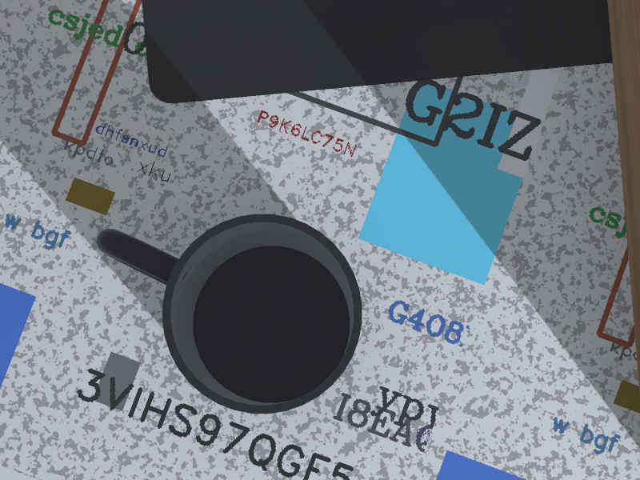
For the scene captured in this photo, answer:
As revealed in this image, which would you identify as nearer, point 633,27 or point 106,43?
point 633,27

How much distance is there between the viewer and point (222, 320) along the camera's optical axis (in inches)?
24.23

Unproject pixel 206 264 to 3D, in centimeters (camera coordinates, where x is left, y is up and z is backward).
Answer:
(4.4, -1.0, -58.2)

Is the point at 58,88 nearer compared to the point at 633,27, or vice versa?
the point at 633,27

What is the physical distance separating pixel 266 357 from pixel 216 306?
30mm

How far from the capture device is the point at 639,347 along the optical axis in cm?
61.0

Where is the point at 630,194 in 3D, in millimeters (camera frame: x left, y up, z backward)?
(-128, 19, -609)

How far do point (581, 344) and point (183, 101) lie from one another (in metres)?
0.20

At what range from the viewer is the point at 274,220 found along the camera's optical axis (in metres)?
0.53

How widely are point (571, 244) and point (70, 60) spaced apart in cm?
22.6

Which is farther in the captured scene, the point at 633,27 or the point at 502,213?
the point at 502,213

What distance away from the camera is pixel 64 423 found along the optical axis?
2.019 feet

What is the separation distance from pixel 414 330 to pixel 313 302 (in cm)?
4.4

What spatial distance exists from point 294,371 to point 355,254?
0.182 feet

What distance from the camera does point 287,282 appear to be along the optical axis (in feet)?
2.02

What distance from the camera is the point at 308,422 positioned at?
0.61m

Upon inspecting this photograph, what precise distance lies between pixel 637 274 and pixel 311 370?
139 millimetres

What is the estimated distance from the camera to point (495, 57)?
630mm

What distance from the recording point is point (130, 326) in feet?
2.03

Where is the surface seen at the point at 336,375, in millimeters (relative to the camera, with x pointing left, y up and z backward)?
(-6, -48, -525)

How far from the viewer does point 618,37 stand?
0.61 meters
